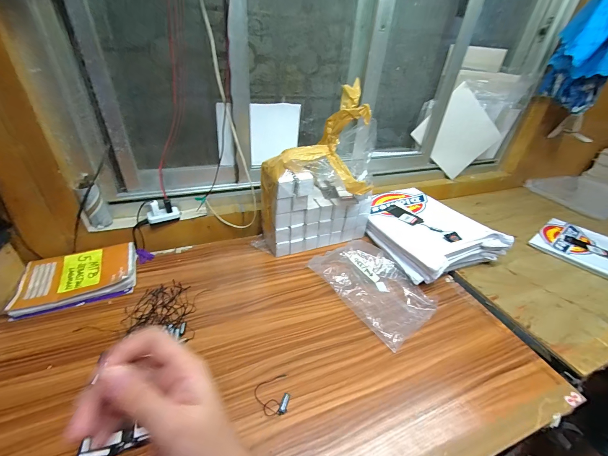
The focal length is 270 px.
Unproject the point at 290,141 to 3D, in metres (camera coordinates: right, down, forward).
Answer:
(-0.038, -0.247, 0.777)

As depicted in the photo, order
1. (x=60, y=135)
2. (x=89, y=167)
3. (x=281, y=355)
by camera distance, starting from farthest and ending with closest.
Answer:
1. (x=89, y=167)
2. (x=60, y=135)
3. (x=281, y=355)

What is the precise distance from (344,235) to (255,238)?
25.6cm

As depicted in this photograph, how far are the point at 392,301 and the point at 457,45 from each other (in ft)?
2.573

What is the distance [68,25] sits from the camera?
0.513m

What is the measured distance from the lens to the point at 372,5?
682 mm

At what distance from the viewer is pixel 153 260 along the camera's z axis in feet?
2.199

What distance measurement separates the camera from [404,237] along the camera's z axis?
0.713 metres

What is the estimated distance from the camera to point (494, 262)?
742 millimetres

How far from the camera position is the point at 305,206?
662mm

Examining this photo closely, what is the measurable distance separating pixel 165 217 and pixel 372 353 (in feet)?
1.873

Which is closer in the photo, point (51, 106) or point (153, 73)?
point (51, 106)

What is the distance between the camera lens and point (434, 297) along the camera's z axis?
0.627 metres

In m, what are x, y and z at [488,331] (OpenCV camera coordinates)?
(0.380, 0.214, 0.561)

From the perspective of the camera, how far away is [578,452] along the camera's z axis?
1.056 m

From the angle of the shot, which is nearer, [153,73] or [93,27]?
[93,27]

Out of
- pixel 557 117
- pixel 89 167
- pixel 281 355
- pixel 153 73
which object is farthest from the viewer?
pixel 557 117

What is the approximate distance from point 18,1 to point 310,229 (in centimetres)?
66.2

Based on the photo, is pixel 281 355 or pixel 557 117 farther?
pixel 557 117

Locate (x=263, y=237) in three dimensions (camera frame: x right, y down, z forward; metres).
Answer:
(-0.115, 0.028, 0.769)

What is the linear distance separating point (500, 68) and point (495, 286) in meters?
0.842

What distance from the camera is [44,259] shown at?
2.045 ft

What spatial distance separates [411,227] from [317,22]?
2.139 feet
